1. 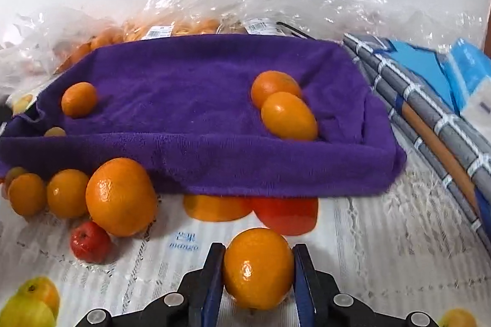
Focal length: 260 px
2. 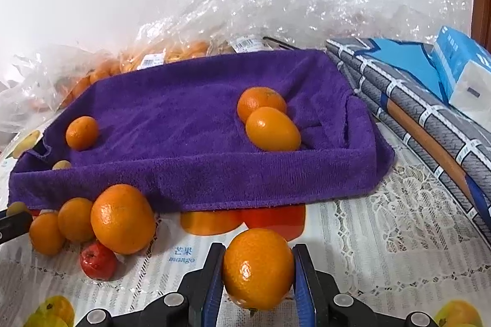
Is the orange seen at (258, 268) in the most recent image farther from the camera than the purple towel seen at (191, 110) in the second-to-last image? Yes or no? No.
